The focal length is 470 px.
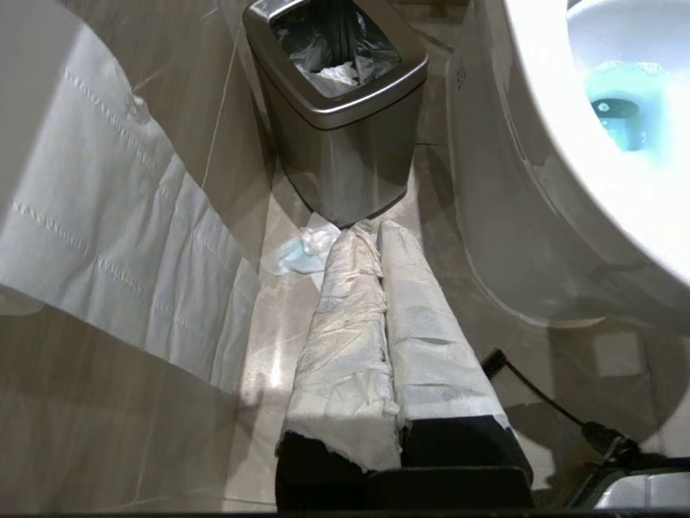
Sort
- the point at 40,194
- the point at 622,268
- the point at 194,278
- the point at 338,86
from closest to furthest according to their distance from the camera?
the point at 40,194 → the point at 194,278 → the point at 622,268 → the point at 338,86

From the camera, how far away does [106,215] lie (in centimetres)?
21.5

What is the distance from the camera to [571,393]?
27.29 inches

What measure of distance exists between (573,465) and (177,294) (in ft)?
2.031

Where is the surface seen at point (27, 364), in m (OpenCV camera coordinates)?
(-0.198, 0.066, 0.281)

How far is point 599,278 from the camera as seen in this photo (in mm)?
417

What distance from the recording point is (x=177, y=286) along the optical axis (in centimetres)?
28.5

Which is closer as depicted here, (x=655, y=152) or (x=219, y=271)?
(x=219, y=271)

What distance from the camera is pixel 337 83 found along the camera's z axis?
661 mm

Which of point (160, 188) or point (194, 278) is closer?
point (160, 188)

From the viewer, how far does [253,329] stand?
78.1 cm

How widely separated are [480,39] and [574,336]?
467 mm

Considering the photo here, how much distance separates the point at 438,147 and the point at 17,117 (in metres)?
0.808

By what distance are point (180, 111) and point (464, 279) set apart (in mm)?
515

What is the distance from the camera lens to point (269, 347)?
768 millimetres

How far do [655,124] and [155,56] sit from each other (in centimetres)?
59.9

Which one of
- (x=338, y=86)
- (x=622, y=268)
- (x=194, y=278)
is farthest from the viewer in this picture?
(x=338, y=86)

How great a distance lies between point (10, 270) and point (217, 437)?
52.7 centimetres

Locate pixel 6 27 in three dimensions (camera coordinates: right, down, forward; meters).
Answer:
(-0.133, -0.091, 0.178)

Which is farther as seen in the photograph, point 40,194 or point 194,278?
point 194,278

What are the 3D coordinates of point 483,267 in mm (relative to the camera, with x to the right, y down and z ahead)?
(216, 13, 734)

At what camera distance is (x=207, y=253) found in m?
0.321

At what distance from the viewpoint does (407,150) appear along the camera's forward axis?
71.5 centimetres
